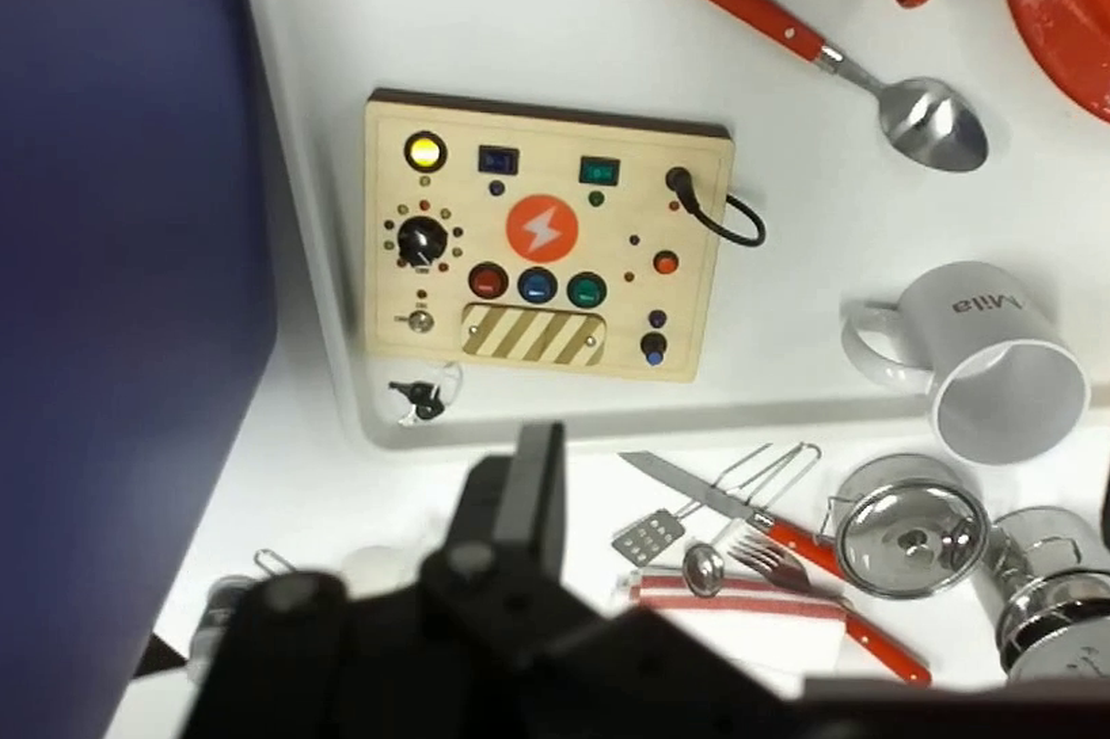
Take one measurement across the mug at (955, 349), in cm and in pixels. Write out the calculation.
Real span ≈ 11.7 cm
Edges: (909, 288), (1036, 455)
Apparent span = √((1036 − 909)² + (455 − 288)²) = 210 px
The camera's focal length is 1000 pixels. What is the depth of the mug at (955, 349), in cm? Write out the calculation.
Depth = focal length × real span ÷ apparent span = 1000 × 11.7 ÷ 210 = 55.7 cm
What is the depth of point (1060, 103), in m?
0.550
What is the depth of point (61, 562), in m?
0.316
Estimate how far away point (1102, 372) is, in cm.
62.9
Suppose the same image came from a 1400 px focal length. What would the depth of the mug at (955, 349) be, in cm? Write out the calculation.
Depth = focal length × real span ÷ apparent span = 1400 × 11.7 ÷ 210 = 78.0 cm
